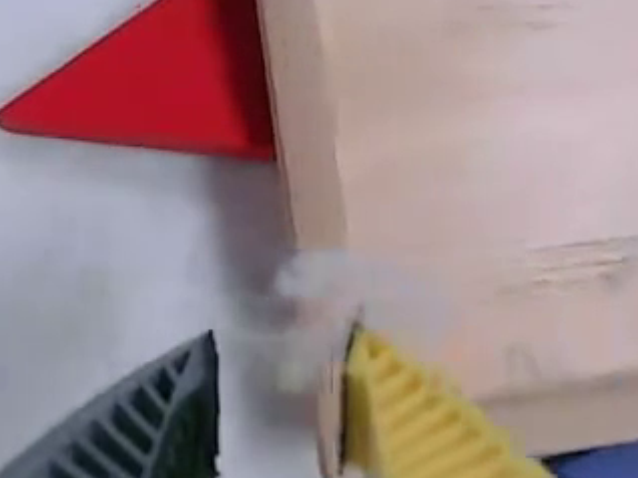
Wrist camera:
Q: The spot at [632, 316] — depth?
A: 182 millimeters.
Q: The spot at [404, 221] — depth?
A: 179 millimeters.
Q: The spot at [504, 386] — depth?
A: 178 millimeters.
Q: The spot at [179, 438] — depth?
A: 109 millimeters.
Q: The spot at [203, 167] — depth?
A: 188 millimeters.
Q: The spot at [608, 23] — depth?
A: 187 millimeters.
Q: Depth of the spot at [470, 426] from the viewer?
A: 115 millimeters.
